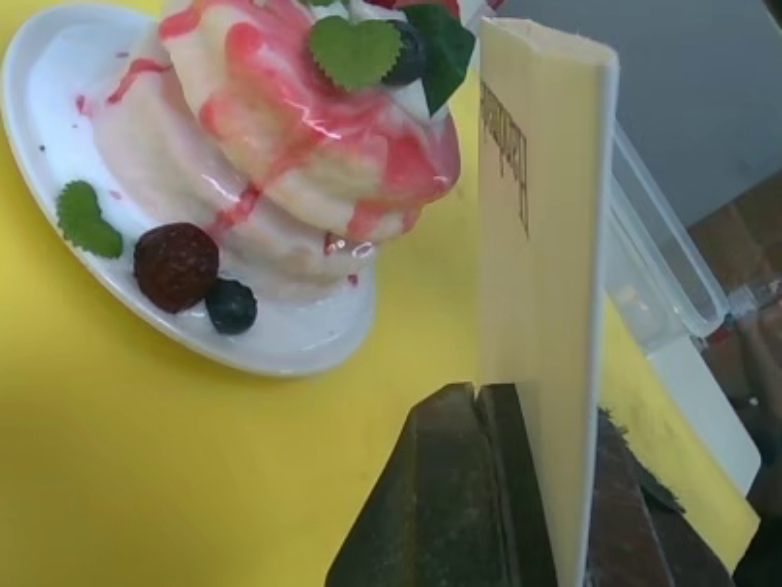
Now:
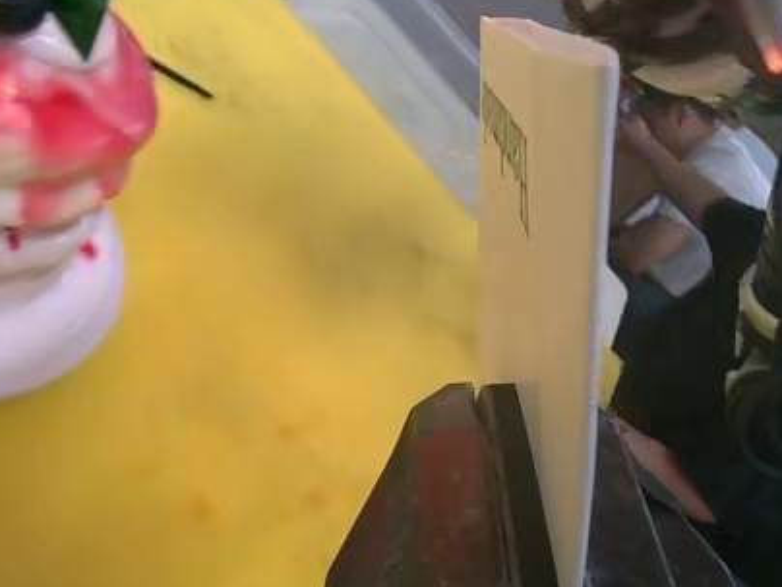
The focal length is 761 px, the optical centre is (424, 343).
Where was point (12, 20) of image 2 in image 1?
[401, 74]
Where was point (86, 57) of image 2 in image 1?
[431, 115]
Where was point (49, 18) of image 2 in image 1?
[418, 80]
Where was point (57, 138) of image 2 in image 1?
[399, 169]
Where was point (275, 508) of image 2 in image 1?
hidden
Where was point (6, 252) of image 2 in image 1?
[320, 255]
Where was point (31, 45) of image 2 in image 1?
[401, 97]
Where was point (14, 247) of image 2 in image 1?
[326, 252]
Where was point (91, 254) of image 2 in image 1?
[354, 284]
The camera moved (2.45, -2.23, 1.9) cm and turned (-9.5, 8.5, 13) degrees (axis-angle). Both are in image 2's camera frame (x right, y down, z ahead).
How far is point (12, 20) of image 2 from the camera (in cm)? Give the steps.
Match in image 1: (401, 74)
Lens distortion: small
With the camera's turn undone = (401, 74) rotated by (9.5, -8.5, -13) degrees = (199, -58)
Parallax in x = 199 - 12 = 187 px
Pixels from centre = 199 - 424 = -225 px
Depth = (focal length × move right - pixels from centre × move ahead) / parallax = (761 × 2.45 - (-225) × 1.9) / 187 = (1864.45 - (-427.5)) / 187 = 2291.95 / 187 = 12.3 cm
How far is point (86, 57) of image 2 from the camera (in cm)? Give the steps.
Match in image 1: (431, 115)
Lens distortion: small
With the camera's turn undone = (431, 115) rotated by (9.5, -8.5, -13) degrees = (244, -17)
Parallax in x = 244 - 86 = 158 px
Pixels from centre = 244 - 424 = -180 px
Depth = (focal length × move right - pixels from centre × move ahead) / parallax = (761 × 2.45 - (-180) × 1.9) / 158 = (1864.45 - (-342)) / 158 = 2206.45 / 158 = 14.0 cm
